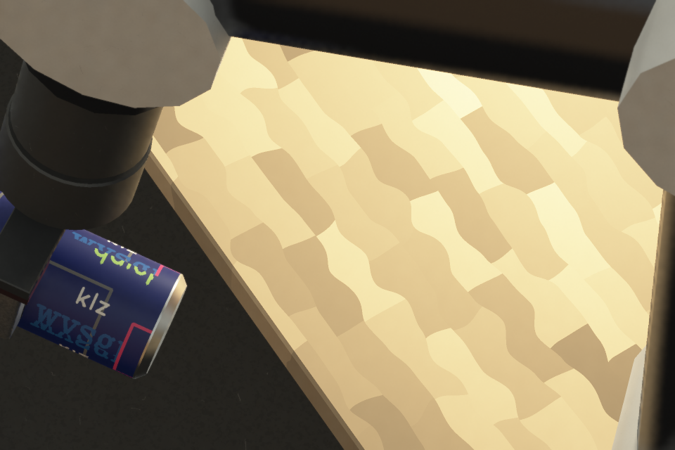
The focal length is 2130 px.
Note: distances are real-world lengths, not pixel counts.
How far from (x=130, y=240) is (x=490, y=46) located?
4.611ft

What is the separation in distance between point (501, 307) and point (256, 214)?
6.00 inches

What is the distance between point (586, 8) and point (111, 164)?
0.266 metres

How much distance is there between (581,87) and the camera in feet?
2.306

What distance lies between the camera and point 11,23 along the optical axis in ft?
2.602

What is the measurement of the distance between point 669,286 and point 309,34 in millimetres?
167

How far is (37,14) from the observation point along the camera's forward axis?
0.783 meters

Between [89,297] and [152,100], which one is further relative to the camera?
[89,297]

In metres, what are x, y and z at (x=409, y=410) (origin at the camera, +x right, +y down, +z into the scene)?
(0.040, 0.102, 1.168)

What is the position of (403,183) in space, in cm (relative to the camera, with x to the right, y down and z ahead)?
(3.9, -2.4, 124.6)

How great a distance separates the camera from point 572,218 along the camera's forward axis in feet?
4.045

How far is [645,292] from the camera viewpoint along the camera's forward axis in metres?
1.207

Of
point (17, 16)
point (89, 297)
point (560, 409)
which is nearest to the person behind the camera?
point (17, 16)

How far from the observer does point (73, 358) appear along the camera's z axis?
2.017 m

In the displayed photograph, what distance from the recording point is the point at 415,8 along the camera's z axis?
71.2 cm

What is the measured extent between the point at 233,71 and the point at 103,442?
0.759 metres

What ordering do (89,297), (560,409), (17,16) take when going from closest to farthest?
(17,16) < (89,297) < (560,409)

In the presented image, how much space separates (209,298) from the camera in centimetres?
205.2

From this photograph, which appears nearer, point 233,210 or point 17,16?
point 17,16

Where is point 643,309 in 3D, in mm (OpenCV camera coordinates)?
(173, 47, 1201)

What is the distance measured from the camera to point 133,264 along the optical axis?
0.967 m

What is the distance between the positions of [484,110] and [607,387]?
7.71 inches

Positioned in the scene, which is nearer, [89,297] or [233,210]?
[89,297]
